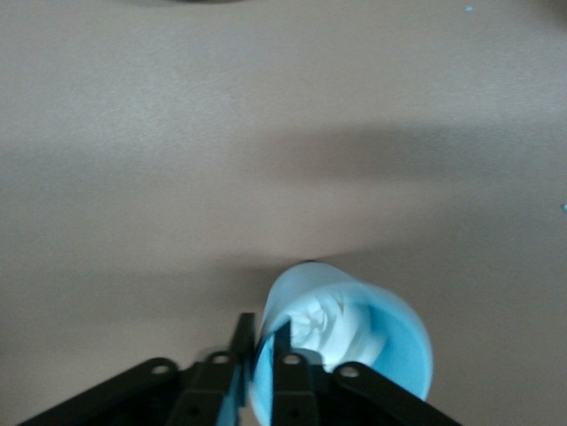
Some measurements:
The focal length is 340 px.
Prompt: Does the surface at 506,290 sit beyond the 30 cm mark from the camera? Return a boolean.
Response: false

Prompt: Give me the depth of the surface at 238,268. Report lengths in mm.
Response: The surface at 238,268 sits about 223 mm away.

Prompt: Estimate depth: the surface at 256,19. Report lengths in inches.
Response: I'd estimate 7.4 in.

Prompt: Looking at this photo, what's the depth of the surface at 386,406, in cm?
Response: The surface at 386,406 sits about 9.5 cm away.

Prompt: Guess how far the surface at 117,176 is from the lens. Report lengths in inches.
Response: 8.2 in from the camera.

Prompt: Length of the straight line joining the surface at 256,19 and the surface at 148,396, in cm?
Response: roughly 18.5 cm

